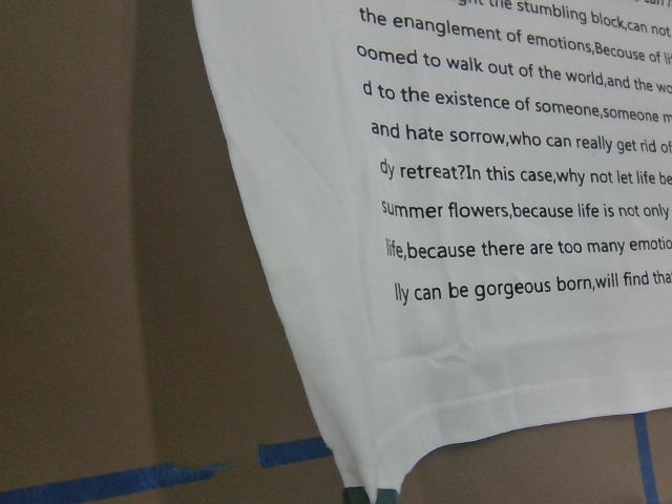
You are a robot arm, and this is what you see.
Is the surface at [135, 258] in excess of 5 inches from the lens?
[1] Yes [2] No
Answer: 1
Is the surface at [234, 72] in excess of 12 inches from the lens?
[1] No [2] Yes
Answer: 1
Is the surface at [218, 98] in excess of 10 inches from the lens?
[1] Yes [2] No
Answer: 2
